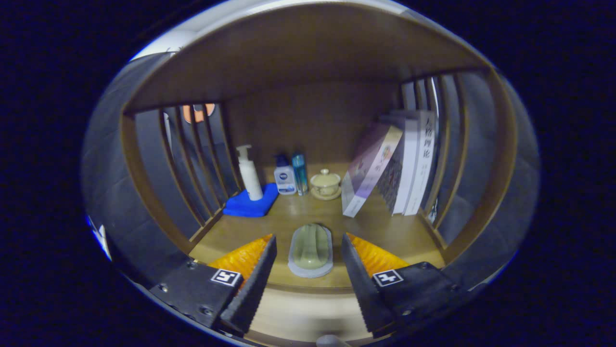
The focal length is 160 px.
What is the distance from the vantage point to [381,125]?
28.9cm

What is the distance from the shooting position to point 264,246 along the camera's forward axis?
0.376ft

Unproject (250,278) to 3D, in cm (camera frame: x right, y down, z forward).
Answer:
(-3.7, 7.1, 6.6)

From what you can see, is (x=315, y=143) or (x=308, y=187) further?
(x=308, y=187)

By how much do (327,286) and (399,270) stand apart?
0.182 metres

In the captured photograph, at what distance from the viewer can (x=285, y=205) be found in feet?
1.418

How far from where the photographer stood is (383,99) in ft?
1.133

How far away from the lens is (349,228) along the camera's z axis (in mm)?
314

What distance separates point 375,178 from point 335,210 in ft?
0.494

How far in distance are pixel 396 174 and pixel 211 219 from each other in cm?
48.1

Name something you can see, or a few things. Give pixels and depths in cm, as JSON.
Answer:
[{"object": "wooden worktop", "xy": [385, 231], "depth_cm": 28.3}, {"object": "folded blue cloth", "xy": [250, 205], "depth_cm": 40.3}, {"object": "glazed lidded cup", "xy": [326, 183], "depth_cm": 40.1}, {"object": "white pump bottle", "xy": [250, 173], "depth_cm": 41.3}]

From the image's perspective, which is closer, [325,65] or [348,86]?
[325,65]

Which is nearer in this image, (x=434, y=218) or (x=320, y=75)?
(x=434, y=218)

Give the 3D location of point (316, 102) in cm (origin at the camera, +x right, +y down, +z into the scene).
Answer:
(1.1, -22.6, 37.6)

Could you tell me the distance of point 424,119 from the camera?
21.2 cm

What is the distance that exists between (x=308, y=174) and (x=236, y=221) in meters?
0.265

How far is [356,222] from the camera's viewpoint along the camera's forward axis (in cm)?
32.8

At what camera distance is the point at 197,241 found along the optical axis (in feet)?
0.883
